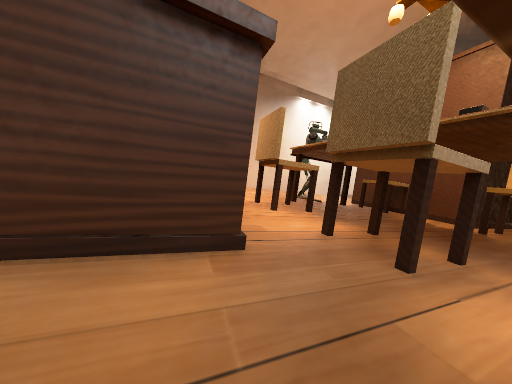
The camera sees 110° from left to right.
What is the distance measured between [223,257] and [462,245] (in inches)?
43.64

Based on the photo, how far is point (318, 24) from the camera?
3065mm

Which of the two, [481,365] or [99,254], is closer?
[481,365]

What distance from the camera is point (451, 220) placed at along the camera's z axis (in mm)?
2403

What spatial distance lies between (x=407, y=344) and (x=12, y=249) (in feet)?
3.125

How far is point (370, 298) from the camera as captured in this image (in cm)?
49.9

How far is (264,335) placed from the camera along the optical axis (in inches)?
13.35

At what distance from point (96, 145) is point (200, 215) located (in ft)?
1.201

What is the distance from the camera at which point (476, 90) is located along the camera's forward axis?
229.3 cm

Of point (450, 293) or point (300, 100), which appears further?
point (300, 100)

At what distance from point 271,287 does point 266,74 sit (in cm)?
539.9

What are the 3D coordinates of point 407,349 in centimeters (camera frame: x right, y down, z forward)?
(29.2, 30.4, 34.8)

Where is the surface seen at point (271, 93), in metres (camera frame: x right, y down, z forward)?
(0.418, -2.658, 4.860)

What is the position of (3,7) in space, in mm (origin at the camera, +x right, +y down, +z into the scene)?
(-597, -436, 426)

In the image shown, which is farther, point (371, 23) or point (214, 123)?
point (371, 23)

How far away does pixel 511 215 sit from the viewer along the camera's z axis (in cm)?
265.1

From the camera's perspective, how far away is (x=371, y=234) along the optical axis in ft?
4.097

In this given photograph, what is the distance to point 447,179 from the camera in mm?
2473

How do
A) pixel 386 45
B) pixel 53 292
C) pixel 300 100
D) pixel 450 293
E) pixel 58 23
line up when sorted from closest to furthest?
1. pixel 53 292
2. pixel 58 23
3. pixel 450 293
4. pixel 386 45
5. pixel 300 100

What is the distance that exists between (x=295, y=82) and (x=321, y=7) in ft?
7.128

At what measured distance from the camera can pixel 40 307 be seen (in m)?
0.339

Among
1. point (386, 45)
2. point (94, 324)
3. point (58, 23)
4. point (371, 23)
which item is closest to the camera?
point (94, 324)

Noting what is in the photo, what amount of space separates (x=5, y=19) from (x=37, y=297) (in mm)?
646
